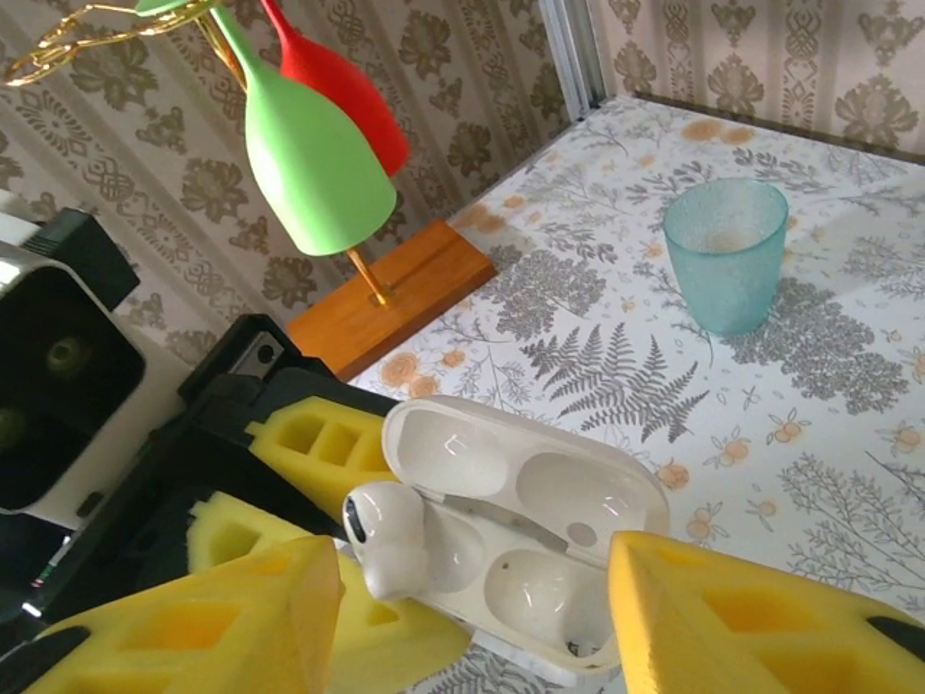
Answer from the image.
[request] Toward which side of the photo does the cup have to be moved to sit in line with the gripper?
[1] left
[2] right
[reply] [1]
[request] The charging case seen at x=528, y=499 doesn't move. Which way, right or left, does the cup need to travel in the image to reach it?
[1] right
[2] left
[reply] [2]
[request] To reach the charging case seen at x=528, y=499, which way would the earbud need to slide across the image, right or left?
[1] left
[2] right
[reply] [2]
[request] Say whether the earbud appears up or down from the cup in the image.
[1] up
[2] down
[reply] [2]
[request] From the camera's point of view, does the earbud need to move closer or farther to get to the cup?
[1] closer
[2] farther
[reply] [2]
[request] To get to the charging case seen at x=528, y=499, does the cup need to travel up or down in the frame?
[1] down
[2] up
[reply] [1]
